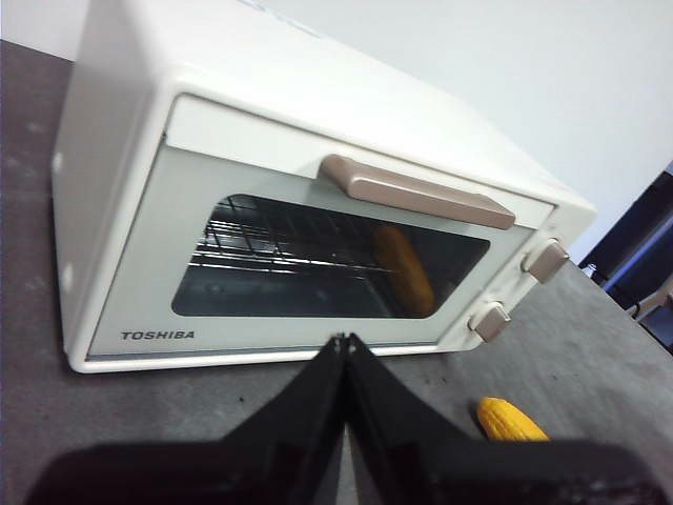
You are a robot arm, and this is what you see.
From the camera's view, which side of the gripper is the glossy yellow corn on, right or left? right
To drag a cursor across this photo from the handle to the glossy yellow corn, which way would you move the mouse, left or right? right
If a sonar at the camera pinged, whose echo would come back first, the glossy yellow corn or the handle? the handle
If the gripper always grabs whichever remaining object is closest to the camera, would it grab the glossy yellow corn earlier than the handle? no
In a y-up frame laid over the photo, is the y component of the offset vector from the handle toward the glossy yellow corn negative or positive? negative
